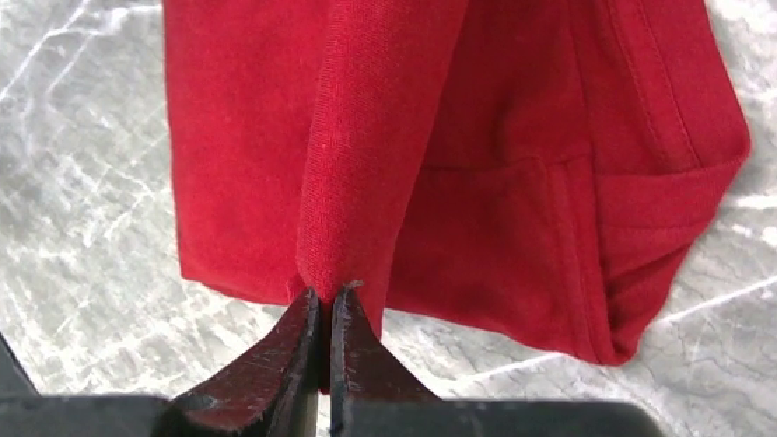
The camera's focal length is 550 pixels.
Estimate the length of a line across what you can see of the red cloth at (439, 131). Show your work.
Physical span ≈ 24.6 cm
Edge pixels: (172, 131), (746, 131)
Span in pixels = 746 - 172 = 574 px
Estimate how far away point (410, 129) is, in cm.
14.2
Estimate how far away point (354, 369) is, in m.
0.090
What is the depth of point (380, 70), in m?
0.134
